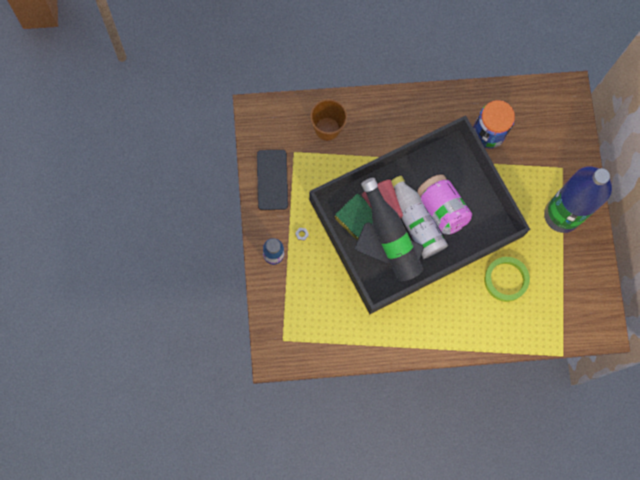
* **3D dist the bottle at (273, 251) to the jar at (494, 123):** 2 ft
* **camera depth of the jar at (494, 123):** 8 ft
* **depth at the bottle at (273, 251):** 8 ft
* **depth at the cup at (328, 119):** 8 ft
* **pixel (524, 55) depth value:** 11 ft
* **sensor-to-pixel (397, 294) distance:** 8 ft
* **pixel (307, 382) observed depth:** 10 ft
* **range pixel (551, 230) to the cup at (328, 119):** 2 ft
